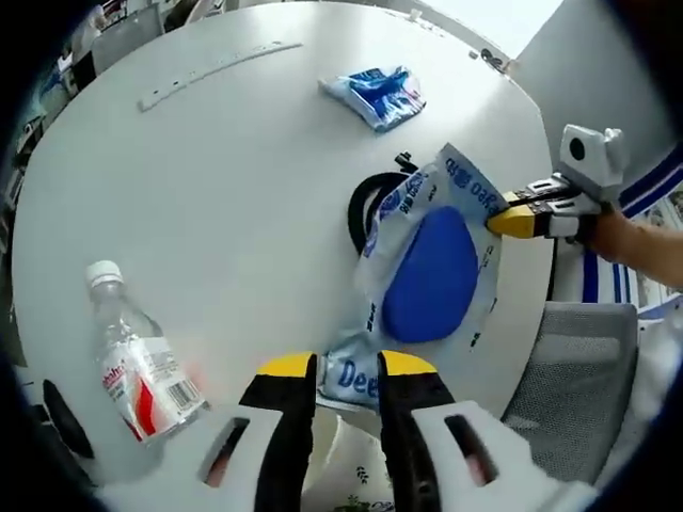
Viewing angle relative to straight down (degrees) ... 22
